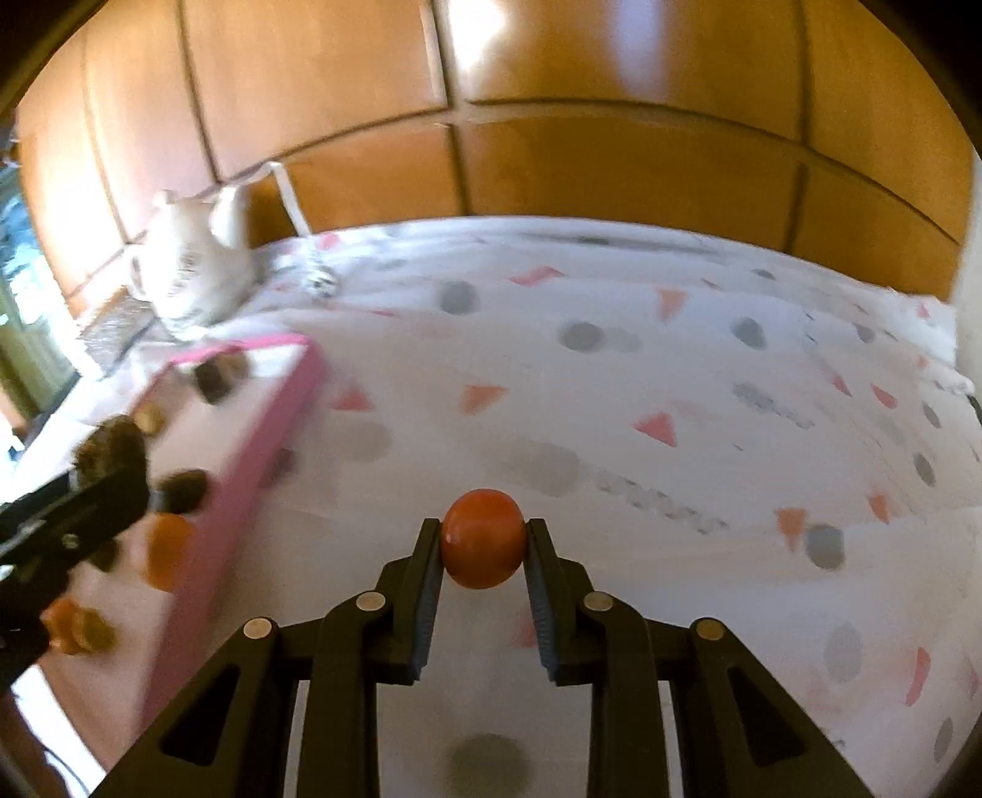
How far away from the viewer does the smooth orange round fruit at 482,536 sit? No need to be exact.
4 inches

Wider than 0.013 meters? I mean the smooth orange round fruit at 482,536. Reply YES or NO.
YES

